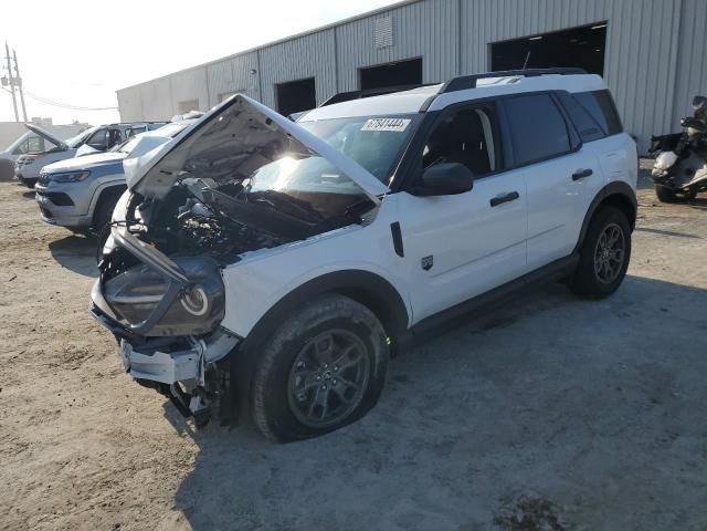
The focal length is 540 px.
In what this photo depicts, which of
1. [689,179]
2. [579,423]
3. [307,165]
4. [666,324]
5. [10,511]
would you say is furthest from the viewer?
[689,179]

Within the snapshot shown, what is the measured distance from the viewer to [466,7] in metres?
16.1

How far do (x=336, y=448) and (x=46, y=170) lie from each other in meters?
7.06

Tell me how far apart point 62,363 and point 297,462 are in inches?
92.2

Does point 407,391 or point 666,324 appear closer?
point 407,391

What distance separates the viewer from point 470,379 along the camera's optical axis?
3.58m

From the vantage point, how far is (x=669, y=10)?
12172 mm

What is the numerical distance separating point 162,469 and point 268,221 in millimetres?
1465

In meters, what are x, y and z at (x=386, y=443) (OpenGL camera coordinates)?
(0.18, -0.96, -2.93)

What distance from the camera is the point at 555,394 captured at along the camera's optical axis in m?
3.35

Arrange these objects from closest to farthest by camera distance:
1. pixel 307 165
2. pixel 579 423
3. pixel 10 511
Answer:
pixel 10 511 → pixel 579 423 → pixel 307 165

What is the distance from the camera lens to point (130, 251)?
9.27 feet

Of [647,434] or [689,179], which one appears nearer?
[647,434]

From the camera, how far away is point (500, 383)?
3.52 metres

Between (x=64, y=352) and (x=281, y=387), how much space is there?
247 centimetres

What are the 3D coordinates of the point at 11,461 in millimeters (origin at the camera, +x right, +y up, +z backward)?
(-1837, -1053, -2922)

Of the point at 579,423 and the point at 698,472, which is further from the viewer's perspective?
the point at 579,423

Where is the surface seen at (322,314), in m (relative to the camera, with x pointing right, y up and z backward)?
(-0.16, -0.25, -2.81)

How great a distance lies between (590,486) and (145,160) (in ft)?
9.37

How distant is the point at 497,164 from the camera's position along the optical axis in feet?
12.4

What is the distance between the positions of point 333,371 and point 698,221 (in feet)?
23.4

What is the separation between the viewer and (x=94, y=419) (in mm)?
3303

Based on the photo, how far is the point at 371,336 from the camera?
305 cm
